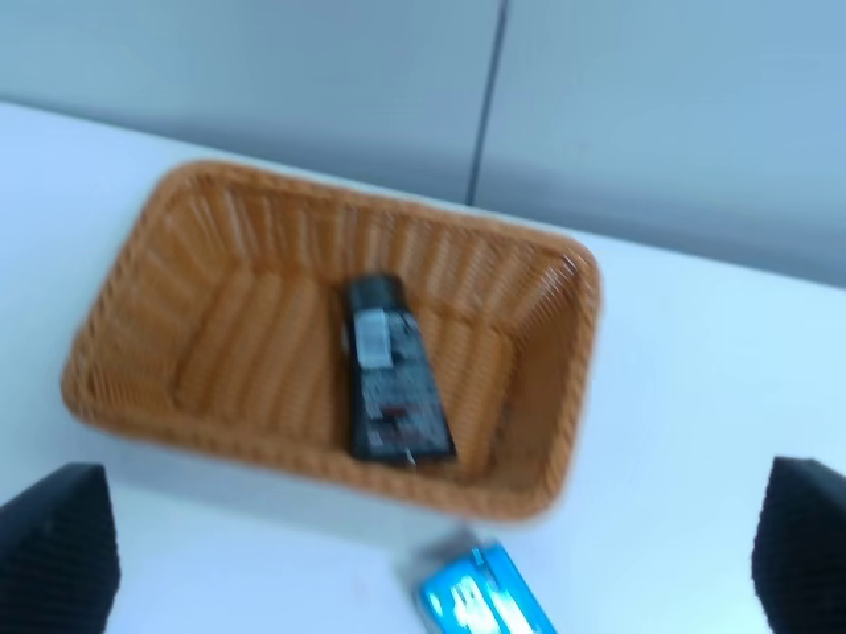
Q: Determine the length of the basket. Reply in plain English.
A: Physically, the basket is about 297 mm in length.
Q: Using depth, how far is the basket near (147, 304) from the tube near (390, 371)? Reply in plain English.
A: The 3D distance between the basket and the tube comes to 163 mm.
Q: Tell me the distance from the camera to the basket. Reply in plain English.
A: The camera sees the basket at a depth of 514 mm.
